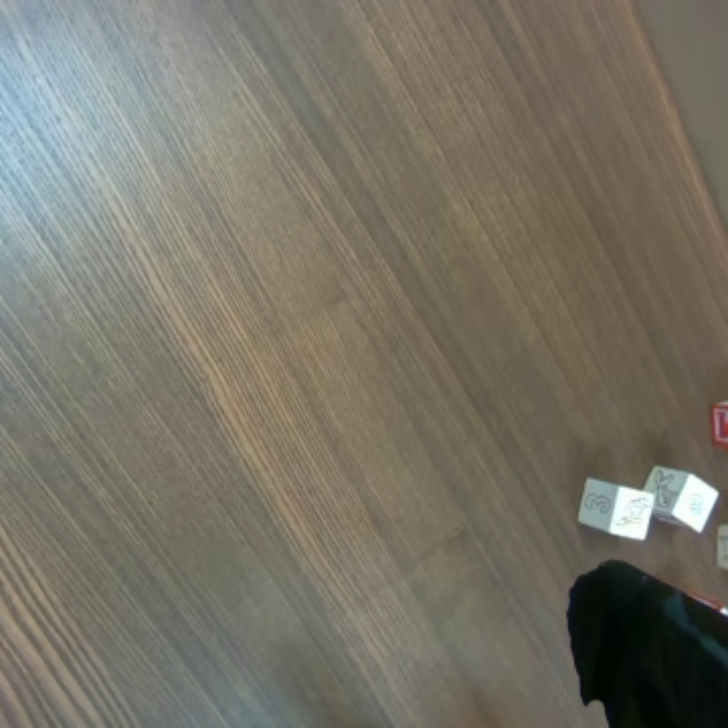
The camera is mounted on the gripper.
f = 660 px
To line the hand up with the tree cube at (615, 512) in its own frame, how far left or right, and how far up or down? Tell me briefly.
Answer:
It's 214 mm right and 190 mm down.
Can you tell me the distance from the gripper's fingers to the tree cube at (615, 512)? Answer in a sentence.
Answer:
The distance from the fingertips to the tree cube at (615, 512) is 385 mm.
